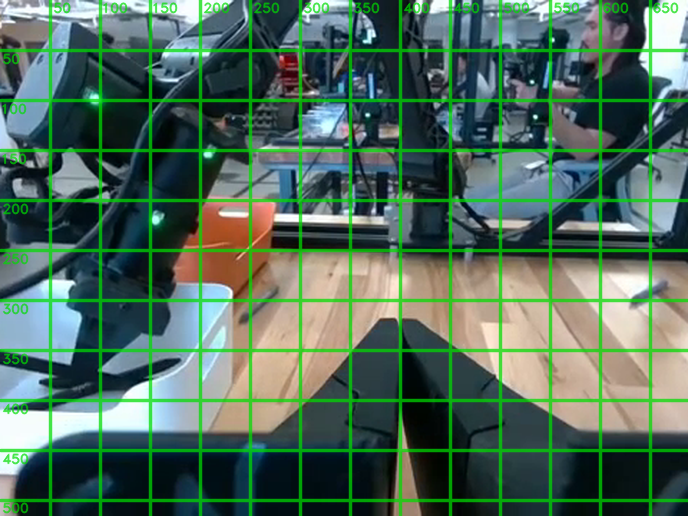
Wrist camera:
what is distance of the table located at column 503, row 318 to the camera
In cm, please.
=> 49.6 cm
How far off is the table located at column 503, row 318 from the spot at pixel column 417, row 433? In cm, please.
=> 44.6 cm
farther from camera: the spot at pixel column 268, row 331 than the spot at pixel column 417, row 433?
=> yes
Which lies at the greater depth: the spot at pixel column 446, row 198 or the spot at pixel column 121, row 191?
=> the spot at pixel column 446, row 198
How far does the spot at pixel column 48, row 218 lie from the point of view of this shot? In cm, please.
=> 33.4 cm
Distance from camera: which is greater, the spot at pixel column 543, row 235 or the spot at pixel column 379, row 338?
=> the spot at pixel column 543, row 235
